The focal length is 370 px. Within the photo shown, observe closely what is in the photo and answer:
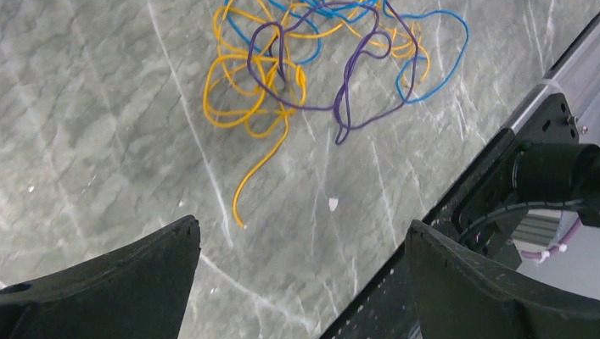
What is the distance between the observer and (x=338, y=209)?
0.278 m

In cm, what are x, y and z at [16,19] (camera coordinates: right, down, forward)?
(-14.2, -7.5, 19.2)

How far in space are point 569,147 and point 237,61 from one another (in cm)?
29.5

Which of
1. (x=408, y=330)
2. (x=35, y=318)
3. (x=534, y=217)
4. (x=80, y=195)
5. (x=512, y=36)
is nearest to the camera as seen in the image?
(x=35, y=318)

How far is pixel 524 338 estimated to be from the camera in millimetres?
60

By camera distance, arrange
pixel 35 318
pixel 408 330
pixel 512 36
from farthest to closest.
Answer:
1. pixel 512 36
2. pixel 408 330
3. pixel 35 318

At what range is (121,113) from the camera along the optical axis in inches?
8.39

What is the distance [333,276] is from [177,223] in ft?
0.573

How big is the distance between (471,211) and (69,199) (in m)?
0.312

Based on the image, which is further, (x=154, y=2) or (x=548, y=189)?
(x=548, y=189)

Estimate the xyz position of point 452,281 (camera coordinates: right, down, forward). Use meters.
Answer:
(0.040, 0.030, 0.094)

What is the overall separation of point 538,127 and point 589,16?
168mm

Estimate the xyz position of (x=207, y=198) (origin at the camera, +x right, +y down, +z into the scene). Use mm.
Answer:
(-59, 19, 236)

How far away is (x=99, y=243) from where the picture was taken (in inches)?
8.32

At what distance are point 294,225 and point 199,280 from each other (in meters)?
0.074

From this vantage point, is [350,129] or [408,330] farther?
[408,330]

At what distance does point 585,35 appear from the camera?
1.368 ft

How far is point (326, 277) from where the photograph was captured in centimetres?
27.6

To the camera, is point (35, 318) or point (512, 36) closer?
point (35, 318)

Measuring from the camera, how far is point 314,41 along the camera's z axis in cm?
26.2

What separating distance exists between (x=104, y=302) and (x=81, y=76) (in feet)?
0.535

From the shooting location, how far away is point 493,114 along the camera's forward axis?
1.144ft

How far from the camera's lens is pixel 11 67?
0.192 meters
